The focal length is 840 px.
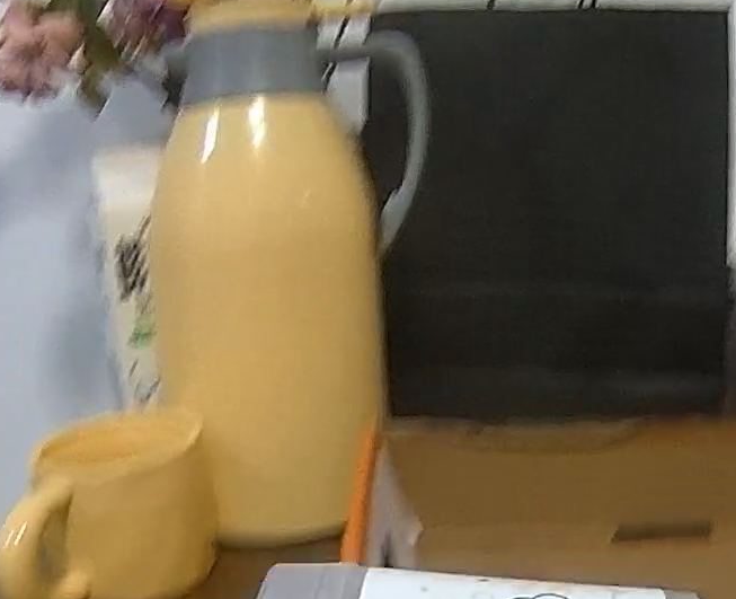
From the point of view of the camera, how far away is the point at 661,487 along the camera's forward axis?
43.0 centimetres

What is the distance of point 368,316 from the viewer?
1.596ft

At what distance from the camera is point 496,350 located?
0.575 metres

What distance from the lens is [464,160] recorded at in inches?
22.45

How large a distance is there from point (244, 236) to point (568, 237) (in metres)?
0.229

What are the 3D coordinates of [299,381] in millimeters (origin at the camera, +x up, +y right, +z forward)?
(-44, -38, 458)

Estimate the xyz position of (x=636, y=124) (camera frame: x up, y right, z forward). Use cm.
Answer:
(12.2, 17.3, 53.5)

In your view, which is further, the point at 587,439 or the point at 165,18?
the point at 165,18

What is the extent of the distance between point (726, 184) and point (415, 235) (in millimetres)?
213

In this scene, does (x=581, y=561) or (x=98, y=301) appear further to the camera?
(x=98, y=301)

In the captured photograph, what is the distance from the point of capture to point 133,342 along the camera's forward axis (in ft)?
1.821

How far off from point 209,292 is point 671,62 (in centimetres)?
32.9

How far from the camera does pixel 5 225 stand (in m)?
0.768

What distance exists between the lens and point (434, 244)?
58.1 centimetres

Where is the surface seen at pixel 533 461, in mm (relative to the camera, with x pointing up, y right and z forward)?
(-85, 87, 432)

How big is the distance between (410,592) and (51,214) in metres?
0.721

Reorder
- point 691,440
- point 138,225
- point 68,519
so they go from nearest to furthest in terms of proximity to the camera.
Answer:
point 68,519 → point 691,440 → point 138,225

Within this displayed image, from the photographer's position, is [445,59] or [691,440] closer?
[691,440]

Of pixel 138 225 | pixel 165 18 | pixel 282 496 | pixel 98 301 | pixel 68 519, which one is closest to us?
pixel 68 519

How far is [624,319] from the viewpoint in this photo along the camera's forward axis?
0.551 m

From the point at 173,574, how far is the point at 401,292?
26.1 cm

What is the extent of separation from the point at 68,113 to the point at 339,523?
19.10 inches

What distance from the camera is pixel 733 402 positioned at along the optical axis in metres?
0.552
